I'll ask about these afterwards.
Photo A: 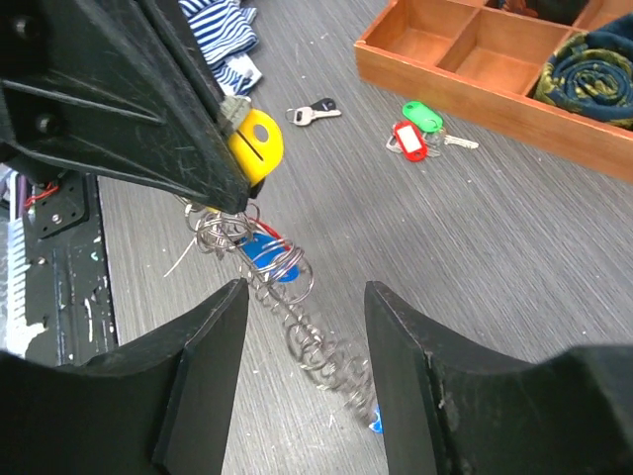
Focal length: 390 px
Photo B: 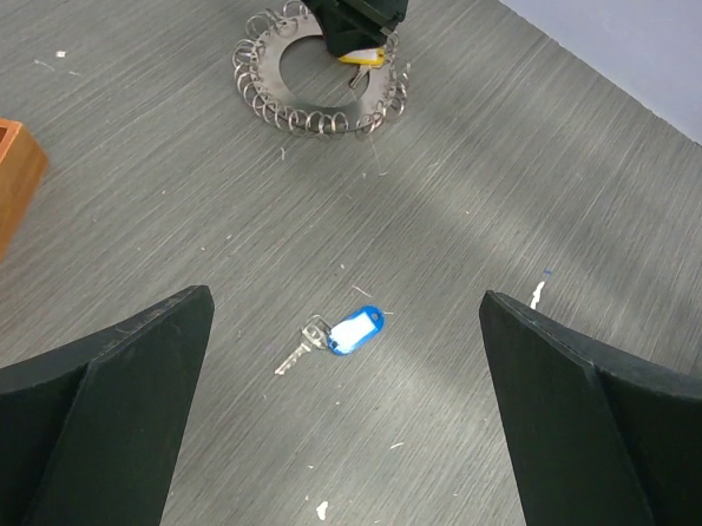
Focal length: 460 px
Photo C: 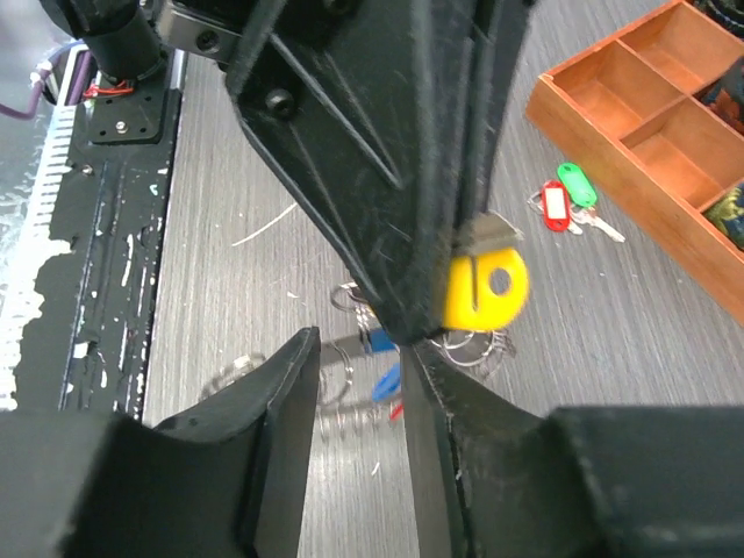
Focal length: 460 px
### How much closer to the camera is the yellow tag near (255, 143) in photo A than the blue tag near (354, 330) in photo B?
22 centimeters.

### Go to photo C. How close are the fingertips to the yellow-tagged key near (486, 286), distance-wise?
~6 centimeters.

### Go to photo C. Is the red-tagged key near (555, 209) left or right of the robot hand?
Right.

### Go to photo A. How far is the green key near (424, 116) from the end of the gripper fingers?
~30 centimeters.

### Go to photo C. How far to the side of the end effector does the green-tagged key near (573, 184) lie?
19 centimeters right.

